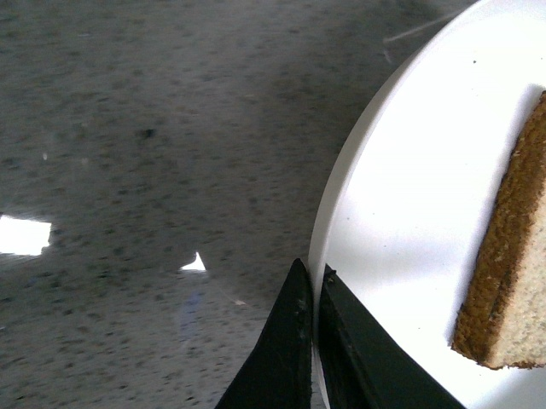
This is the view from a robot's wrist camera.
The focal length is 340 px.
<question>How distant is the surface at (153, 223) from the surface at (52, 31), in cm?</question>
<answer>7.0 centimeters.</answer>
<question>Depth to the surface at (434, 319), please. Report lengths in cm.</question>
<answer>13.8 centimeters.</answer>
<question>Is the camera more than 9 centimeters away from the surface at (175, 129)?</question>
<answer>Yes.</answer>
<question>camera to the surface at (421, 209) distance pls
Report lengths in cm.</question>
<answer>12.7 centimeters.</answer>
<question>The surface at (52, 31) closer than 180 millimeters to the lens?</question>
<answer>Yes.</answer>
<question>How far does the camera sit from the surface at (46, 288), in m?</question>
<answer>0.113 meters.</answer>
